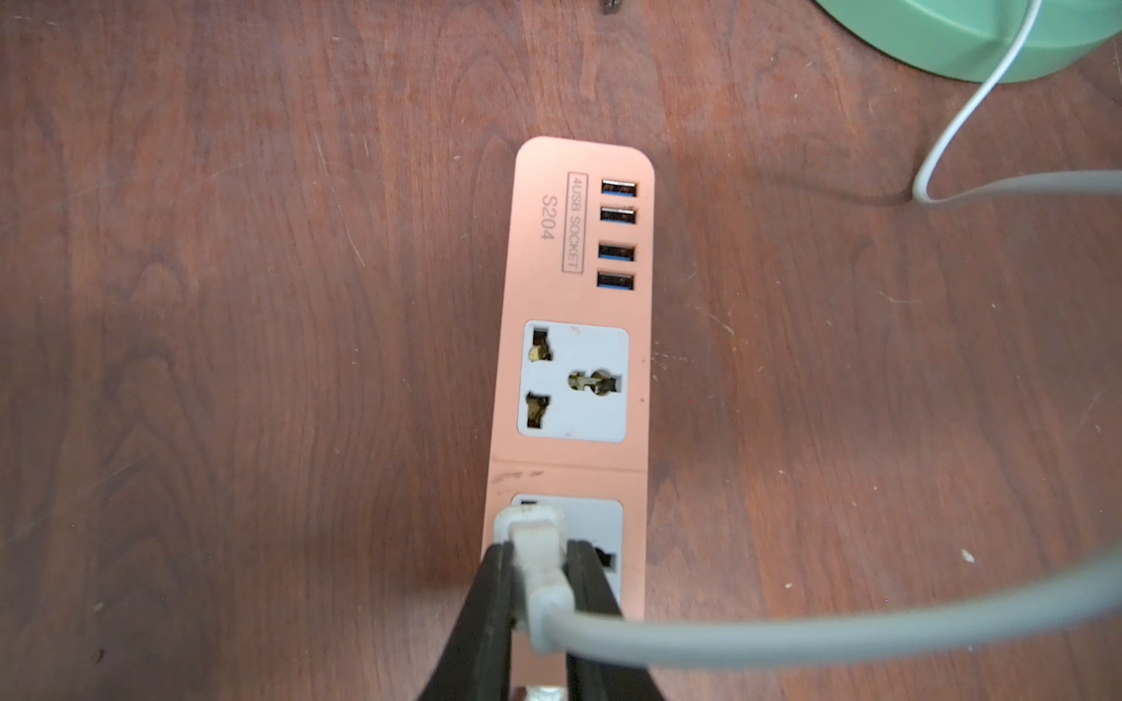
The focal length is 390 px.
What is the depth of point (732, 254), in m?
0.178
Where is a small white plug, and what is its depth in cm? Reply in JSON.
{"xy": [532, 524], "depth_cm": 9.5}
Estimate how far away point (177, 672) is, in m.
0.132
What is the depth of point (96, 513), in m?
0.139
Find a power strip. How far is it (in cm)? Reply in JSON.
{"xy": [570, 427], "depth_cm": 13.9}
